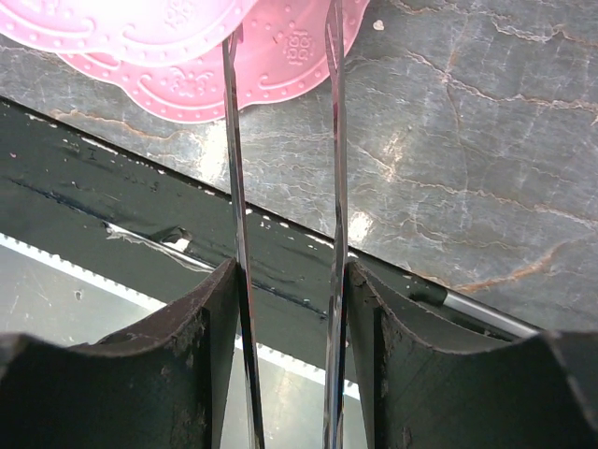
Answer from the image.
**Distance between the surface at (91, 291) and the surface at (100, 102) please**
Estimated: 0.169 m.

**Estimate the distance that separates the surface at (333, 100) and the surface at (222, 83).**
0.078 m or so.

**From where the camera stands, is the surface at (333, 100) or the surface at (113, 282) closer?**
It's the surface at (333, 100).

